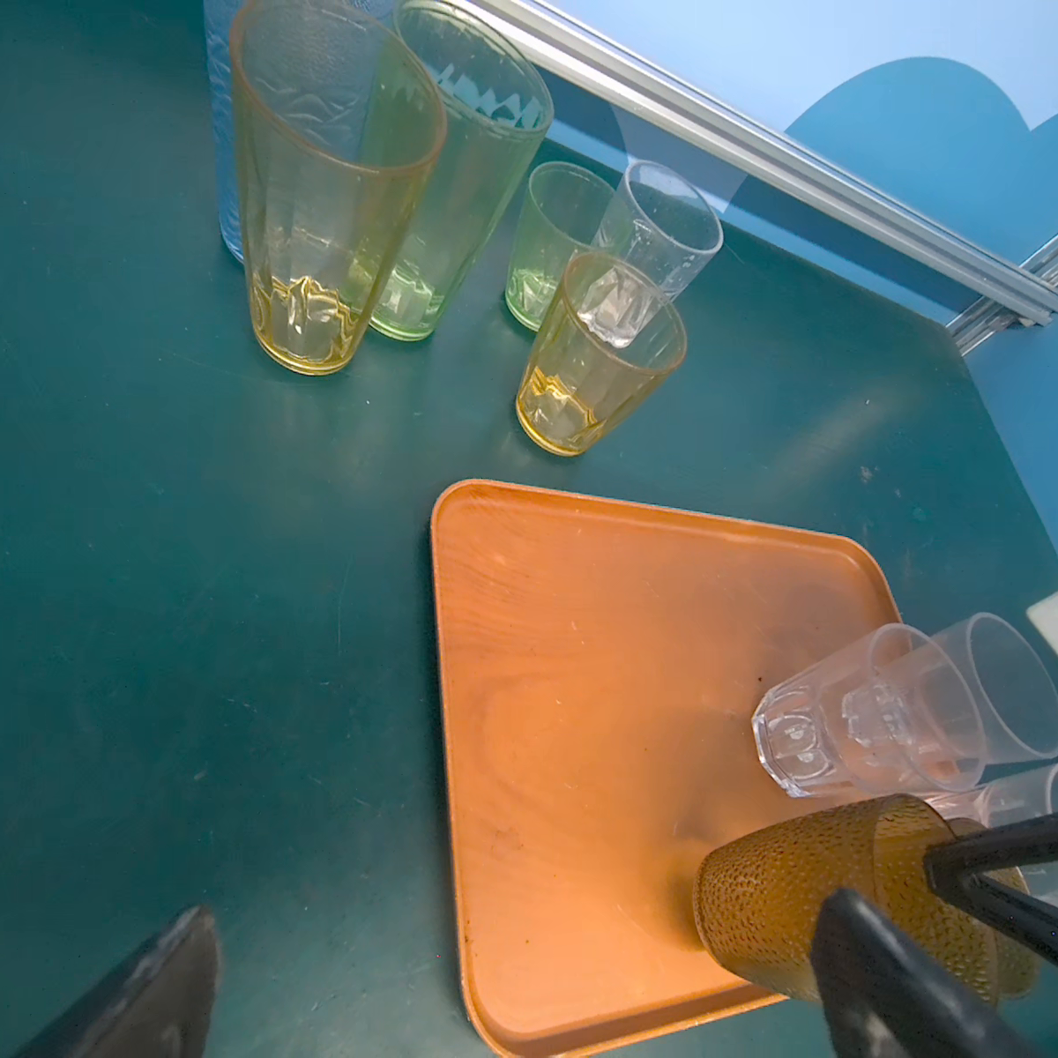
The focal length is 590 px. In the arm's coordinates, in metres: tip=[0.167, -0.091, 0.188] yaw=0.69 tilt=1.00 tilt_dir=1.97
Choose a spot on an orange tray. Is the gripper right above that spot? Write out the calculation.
Orange tray: at (622, 619)
Where the gripper would land: (324, 919)
Offset right in the image ≈ 0.156 m
Offset up in the image ≈ 0.146 m
Image right, in the arm's axes = (cos(yaw), sin(yaw)) = (cos(0.69), sin(0.69)) = (0.771, 0.637)
Image up, in the arm's axes = (-sin(yaw), cos(yaw)) = (-0.637, 0.771)
Move = offset right × image right + offset up × image up = 0.156 × (0.771, 0.637) + 0.146 × (-0.637, 0.771) = (0.027, 0.212) m
Target = tip + move = (0.167, -0.091) + (0.027, 0.212) = (0.194, 0.121) m
Distance to move = √(0.027² + 0.212²) = 0.214 m
Lined up (within 0.02 m)? 0.214 ≥ 0.02, so no
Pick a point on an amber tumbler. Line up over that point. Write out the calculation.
Amber tumbler: at (340, 119)
Where the gripper would land: (324, 919)
Offset right in the image ≈ -0.050 m, after correcting for the viewing angle (in raw pixels, the point is right of the landing spot)
Offset up in the image ≈ 0.315 m
Image right, in the arm's axes = (cos(yaw), sin(yaw)) = (cos(0.69), sin(0.69)) = (0.771, 0.637)
Image up, in the arm's axes = (-sin(yaw), cos(yaw)) = (-0.637, 0.771)
Move = offset right × image right + offset up × image up = -0.050 × (0.771, 0.637) + 0.315 × (-0.637, 0.771) = (-0.239, 0.211) m
Target = tip + move = (0.167, -0.091) + (-0.239, 0.211) = (-0.072, 0.120) m
Distance to move = √((-0.239)² + 0.211²) = 0.319 m
Lined up to begin with (within 0.02 m)? 0.319 ≥ 0.02, so no
